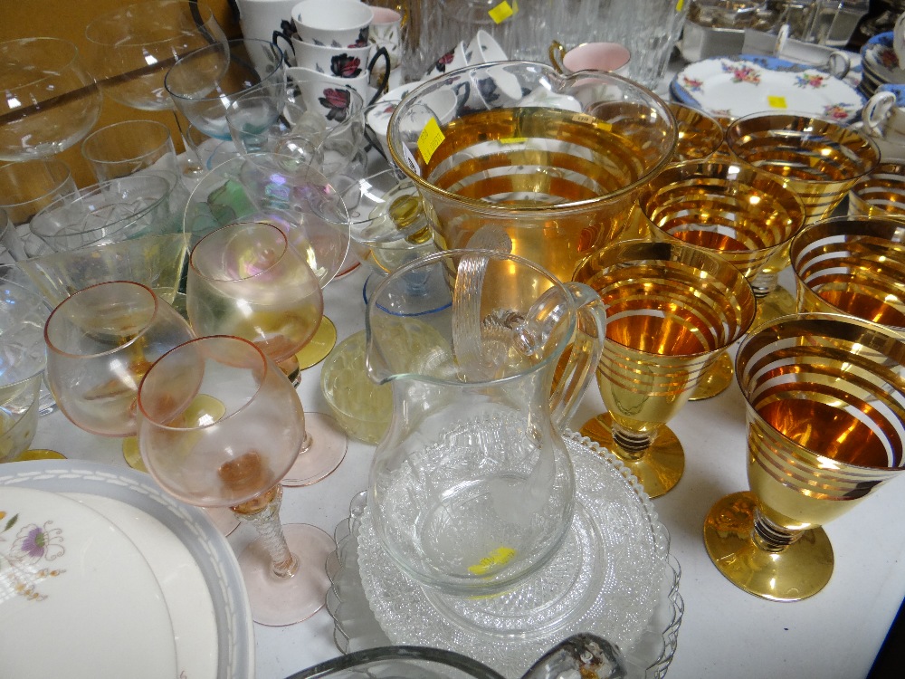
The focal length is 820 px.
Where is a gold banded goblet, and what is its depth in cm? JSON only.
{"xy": [658, 344], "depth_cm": 43.3}
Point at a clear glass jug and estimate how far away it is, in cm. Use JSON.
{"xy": [477, 414], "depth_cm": 37.9}
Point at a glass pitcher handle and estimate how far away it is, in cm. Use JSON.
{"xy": [577, 354], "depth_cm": 35.4}
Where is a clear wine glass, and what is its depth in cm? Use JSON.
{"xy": [235, 461], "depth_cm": 34.4}
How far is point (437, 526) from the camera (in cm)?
37.6
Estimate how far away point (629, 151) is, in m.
0.431
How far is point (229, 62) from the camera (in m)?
0.612
